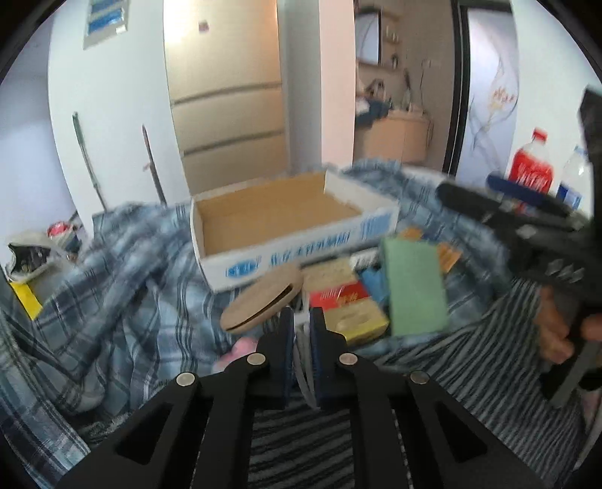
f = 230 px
(1) Measure the tan round pouch for me, longest side. (Unit: millimeters) Digits only.
Solution: 80
